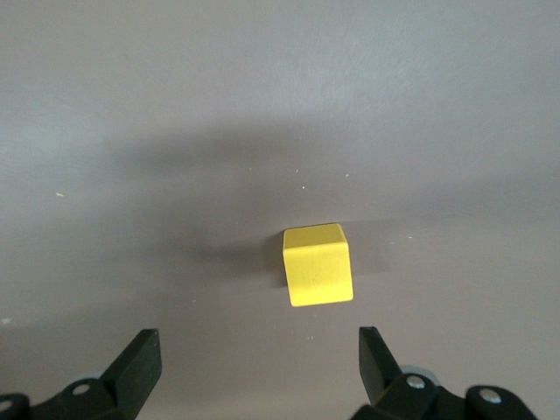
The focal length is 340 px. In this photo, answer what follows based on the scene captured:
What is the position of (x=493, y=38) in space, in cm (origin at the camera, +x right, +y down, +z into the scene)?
(15.9, -13.0, 25.3)

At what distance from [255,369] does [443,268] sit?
0.21 m

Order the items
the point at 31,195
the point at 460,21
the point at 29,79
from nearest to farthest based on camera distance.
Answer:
the point at 460,21 < the point at 29,79 < the point at 31,195

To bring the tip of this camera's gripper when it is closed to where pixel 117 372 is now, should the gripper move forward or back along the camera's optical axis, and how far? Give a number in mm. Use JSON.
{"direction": "back", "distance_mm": 49}

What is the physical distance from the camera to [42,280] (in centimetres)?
32.4

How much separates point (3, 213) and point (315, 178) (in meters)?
0.28

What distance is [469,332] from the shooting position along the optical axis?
32.1cm

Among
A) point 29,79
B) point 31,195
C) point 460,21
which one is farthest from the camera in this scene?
point 31,195

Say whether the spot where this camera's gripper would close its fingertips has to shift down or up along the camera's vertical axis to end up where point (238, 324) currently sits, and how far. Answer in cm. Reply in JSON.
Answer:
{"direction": "down", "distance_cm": 5.0}

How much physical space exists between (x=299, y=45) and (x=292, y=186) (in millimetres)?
111

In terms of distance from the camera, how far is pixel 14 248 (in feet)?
1.04

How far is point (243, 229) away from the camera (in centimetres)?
30.2

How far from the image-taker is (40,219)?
30.7 cm

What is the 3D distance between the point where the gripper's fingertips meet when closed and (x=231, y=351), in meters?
0.20

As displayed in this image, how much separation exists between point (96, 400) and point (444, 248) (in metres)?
0.28

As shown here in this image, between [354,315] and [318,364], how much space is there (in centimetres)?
6.5

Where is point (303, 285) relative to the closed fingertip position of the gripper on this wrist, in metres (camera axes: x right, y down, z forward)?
(0.027, -0.002, 0.100)

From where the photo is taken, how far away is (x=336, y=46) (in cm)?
25.9

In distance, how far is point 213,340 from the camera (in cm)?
33.5

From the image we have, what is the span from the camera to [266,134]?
10.98 inches

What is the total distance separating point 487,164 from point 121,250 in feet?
1.08

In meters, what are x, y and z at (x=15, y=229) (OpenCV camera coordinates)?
(-0.247, 0.017, 0.311)

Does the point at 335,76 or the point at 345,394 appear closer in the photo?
the point at 335,76

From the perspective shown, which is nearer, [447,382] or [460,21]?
[460,21]

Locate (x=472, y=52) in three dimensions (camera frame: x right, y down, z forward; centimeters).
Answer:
(14.5, -12.2, 25.6)

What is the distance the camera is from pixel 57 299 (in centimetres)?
32.9
